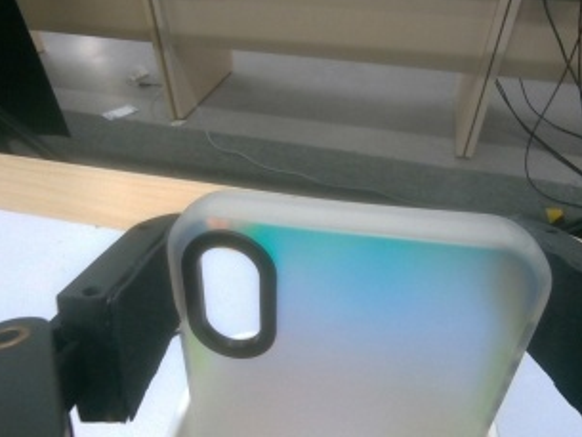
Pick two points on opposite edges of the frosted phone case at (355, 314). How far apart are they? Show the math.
Real span ≈ 7.0 cm
Edge pixels: (182, 314), (539, 314)
Apparent span = 539 - 182 = 357 px
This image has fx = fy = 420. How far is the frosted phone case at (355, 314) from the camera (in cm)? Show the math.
Depth = focal length × real span / apparent span = 420 × 7.0 / 357 = 8.2 cm
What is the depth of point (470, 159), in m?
1.58
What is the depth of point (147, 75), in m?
2.13
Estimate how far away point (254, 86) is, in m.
2.05
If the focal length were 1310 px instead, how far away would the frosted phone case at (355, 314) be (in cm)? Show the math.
Depth = focal length × real span / apparent span = 1310 × 7.0 / 357 = 25.7 cm
